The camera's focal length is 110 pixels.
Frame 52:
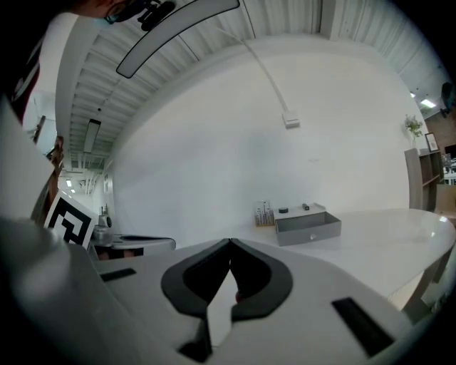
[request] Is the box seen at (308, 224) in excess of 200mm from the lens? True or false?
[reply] True.
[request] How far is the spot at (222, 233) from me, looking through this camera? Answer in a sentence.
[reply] Relative to the camera, the spot at (222, 233) sits at a depth of 628mm.
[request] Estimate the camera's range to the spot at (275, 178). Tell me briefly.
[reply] The scene depth at the spot at (275, 178) is 584mm.
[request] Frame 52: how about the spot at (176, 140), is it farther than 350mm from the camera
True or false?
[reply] True.
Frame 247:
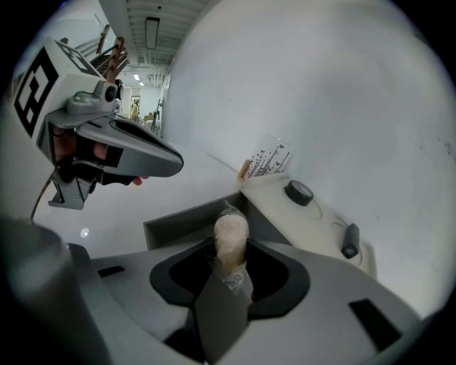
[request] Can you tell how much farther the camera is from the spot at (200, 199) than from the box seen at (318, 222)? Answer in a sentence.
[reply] From the viewpoint, the spot at (200, 199) is farther than the box seen at (318, 222) by approximately 83mm.
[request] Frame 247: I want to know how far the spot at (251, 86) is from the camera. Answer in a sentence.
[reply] In camera coordinates, the spot at (251, 86) has a depth of 257mm.
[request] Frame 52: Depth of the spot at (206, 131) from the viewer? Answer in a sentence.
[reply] The distance from the camera to the spot at (206, 131) is 748mm.
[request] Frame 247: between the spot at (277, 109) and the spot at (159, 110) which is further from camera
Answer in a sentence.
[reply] Seen from the camera, of the spot at (277, 109) and the spot at (159, 110) the further one is the spot at (159, 110).
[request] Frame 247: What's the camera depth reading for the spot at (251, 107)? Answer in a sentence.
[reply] Judging by eye, the spot at (251, 107) is 276mm from the camera.
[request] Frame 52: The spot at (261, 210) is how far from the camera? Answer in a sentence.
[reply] The camera sees the spot at (261, 210) at a depth of 597mm.
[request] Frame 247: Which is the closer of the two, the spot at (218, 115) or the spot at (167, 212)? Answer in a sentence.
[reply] Of the spot at (218, 115) and the spot at (167, 212), the shallower in depth is the spot at (167, 212).
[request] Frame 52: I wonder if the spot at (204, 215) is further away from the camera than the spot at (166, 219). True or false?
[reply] False.
